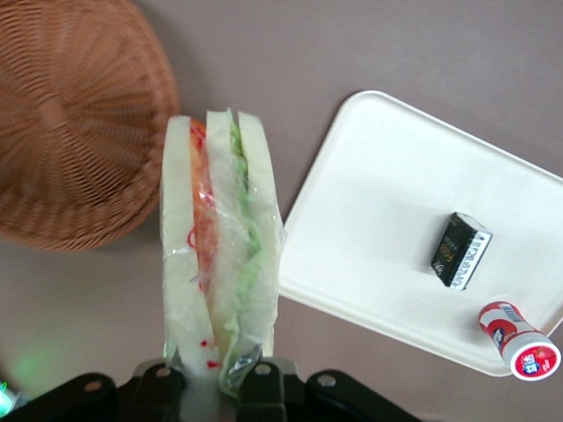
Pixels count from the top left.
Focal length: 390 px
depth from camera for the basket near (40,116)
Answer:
It's about 41.6 centimeters away.
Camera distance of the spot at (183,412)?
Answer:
Approximately 11.4 centimeters.
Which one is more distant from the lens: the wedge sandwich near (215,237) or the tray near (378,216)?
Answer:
The tray is more distant.
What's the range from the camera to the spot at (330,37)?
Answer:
It's about 40.2 centimeters away.
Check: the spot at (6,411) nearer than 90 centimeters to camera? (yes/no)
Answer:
yes
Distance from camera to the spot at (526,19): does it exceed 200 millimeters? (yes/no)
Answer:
yes
